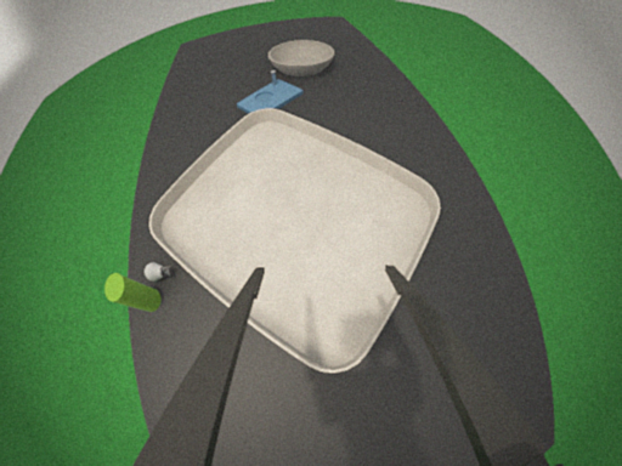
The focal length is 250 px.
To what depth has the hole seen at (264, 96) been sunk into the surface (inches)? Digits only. 0.2
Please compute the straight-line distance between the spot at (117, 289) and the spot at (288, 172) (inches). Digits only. 10.8
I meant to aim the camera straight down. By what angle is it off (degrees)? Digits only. 24
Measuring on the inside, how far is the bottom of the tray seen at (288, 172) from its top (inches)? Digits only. 1.1
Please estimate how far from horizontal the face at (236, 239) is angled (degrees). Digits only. 0
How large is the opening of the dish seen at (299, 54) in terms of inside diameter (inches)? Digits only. 5.5
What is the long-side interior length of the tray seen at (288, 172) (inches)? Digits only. 12.9
